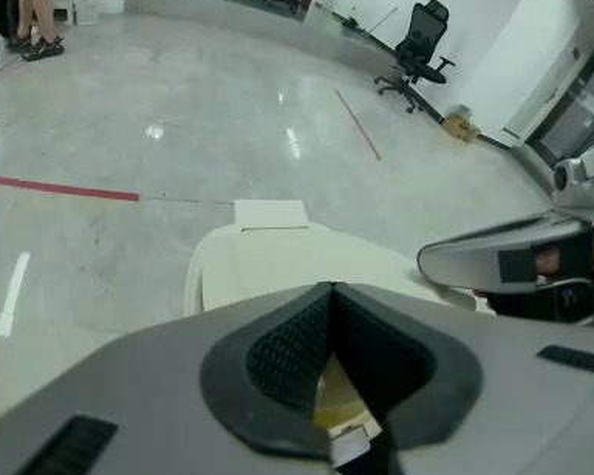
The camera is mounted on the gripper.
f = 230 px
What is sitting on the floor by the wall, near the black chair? A small brown cardboard box is on the floor next to the wall, near the chair.
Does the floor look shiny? Yes, the floor is glossy and reflects the lights.
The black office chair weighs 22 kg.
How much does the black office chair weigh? The black office chair weighs 22 kg.
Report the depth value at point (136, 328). 1.7 feet
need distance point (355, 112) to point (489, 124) 7.7 feet
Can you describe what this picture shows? A wrist or hand-held camera looks past a gripper with dark, textured fingers toward a white surface, with a shiny grey floor marked by red lines, a black office chair by the wall and someone's feet in the background.
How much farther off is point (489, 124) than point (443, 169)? 2.6 feet
